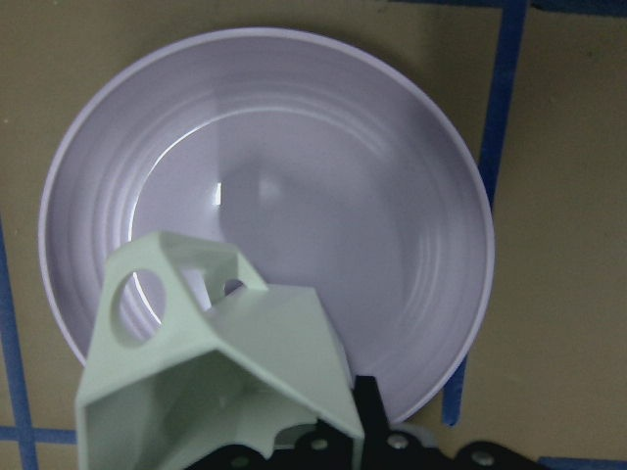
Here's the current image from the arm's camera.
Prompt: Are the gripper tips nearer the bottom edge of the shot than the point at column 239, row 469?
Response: No

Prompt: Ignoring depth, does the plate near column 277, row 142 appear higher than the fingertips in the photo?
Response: Yes

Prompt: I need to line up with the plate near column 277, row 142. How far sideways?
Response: Left 1.2 inches

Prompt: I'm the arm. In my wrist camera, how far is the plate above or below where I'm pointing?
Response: Up 3.7 inches

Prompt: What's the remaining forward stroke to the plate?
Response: Roughly 2.2 inches

